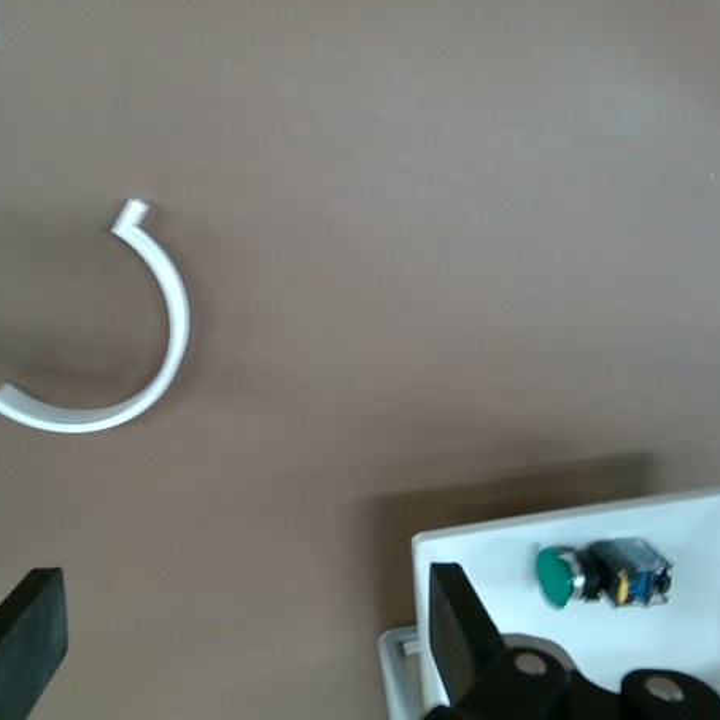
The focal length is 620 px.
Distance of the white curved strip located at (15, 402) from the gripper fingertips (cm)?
Something like 33 centimeters.

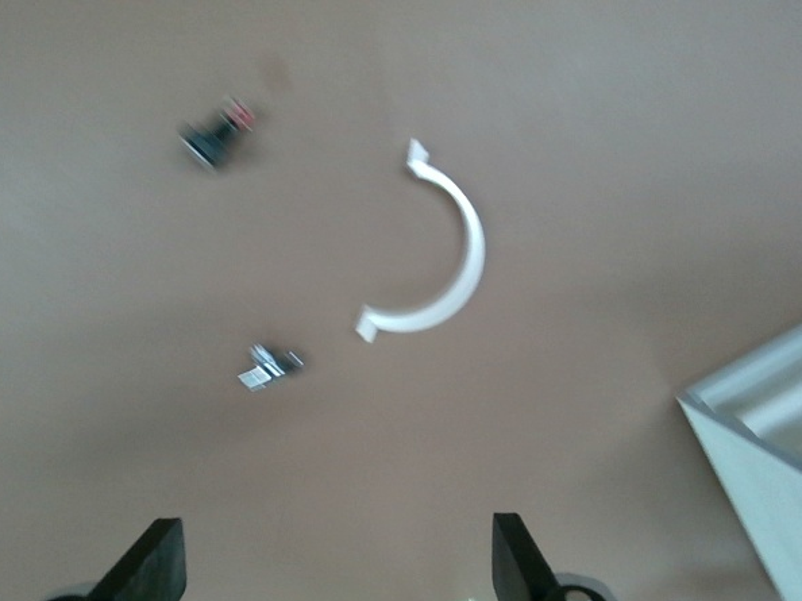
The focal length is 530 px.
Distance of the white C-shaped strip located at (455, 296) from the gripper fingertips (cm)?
Something like 39 centimeters.

